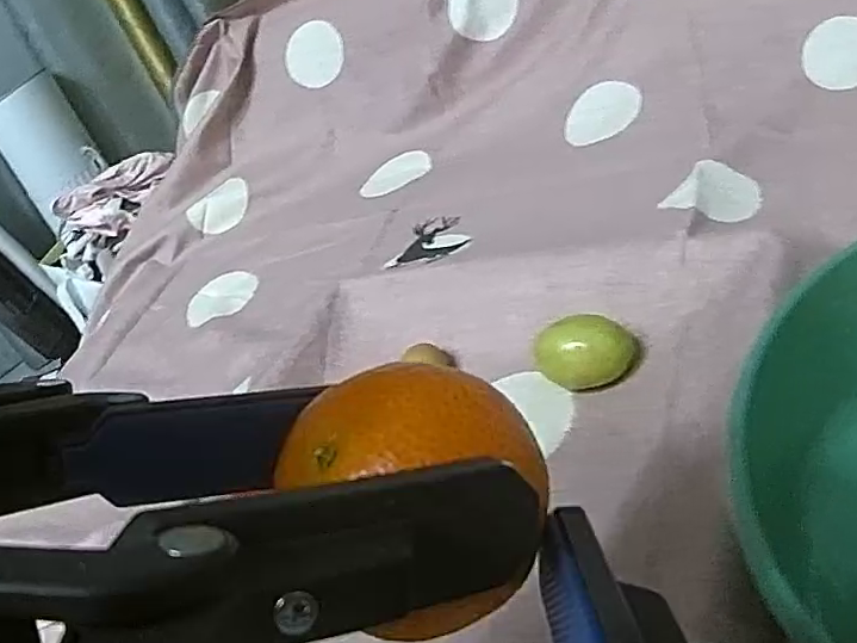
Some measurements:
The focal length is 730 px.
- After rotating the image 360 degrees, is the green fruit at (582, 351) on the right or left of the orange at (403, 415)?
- Right
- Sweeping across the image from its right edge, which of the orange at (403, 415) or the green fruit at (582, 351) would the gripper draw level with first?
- The green fruit
